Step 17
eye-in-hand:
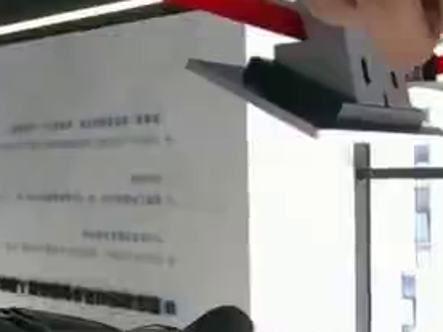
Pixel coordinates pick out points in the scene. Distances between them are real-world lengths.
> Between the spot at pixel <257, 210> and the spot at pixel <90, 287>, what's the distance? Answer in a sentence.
My estimate is 1.2 metres.
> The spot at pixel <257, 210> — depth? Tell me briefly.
Close to 3.5 metres.
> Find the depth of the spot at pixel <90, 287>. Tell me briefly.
Approximately 4.0 metres.
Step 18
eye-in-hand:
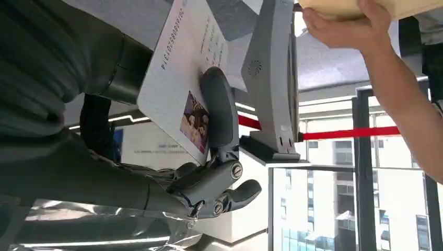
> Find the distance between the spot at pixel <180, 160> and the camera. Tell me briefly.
Roughly 3.9 metres from the viewpoint.
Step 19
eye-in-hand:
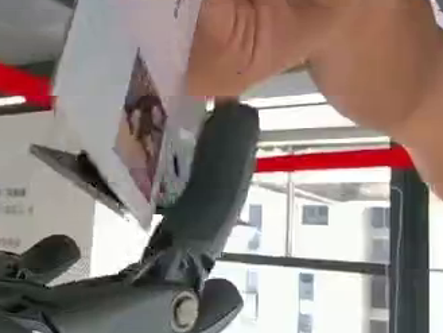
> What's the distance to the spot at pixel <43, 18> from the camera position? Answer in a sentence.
That's 3.0 metres.
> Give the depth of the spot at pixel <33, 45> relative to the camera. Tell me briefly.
Roughly 3.3 metres from the viewpoint.
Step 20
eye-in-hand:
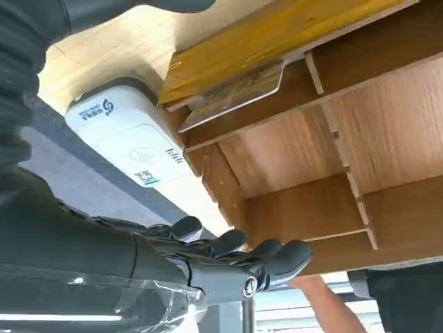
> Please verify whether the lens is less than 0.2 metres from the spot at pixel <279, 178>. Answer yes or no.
No.
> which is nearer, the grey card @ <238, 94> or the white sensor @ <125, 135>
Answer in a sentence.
The grey card is nearer.
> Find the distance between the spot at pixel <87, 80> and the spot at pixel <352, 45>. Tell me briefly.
Somewhere around 0.2 metres.
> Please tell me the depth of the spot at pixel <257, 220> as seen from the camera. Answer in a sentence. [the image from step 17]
It's about 3.5 metres away.
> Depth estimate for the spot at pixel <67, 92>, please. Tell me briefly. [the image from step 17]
4.1 metres, roughly.
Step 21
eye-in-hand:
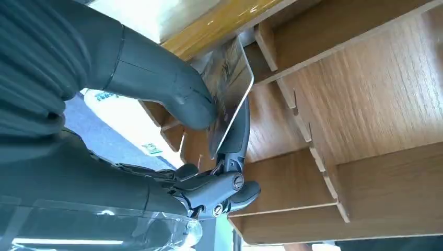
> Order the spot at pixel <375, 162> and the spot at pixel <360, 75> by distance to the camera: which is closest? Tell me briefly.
Should be the spot at pixel <360, 75>.
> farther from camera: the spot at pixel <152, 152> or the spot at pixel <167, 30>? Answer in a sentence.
It's the spot at pixel <152, 152>.
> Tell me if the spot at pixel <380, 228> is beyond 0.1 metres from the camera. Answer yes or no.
Yes.
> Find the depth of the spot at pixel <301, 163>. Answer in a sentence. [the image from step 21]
That's 0.2 metres.
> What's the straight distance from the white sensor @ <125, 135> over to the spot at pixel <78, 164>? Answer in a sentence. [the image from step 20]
My estimate is 1.6 metres.
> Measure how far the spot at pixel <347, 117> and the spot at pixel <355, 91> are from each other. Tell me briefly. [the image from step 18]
Approximately 0.5 metres.
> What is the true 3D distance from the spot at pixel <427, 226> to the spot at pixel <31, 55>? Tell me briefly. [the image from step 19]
approx 2.5 metres
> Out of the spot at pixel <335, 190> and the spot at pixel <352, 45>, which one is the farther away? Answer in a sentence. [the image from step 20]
It's the spot at pixel <335, 190>.
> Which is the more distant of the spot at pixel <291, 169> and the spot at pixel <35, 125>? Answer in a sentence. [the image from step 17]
The spot at pixel <35, 125> is the more distant one.
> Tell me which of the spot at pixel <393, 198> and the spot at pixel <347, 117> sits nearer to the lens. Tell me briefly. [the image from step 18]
Should be the spot at pixel <393, 198>.
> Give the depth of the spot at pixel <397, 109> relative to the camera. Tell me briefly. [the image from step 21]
Roughly 0.2 metres.
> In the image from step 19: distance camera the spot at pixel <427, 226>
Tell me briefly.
About 3.4 metres.
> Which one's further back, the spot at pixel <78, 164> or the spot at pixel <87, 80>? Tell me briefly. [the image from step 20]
The spot at pixel <78, 164>, by depth.
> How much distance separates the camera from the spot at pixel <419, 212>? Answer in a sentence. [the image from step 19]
The depth is 3.4 metres.
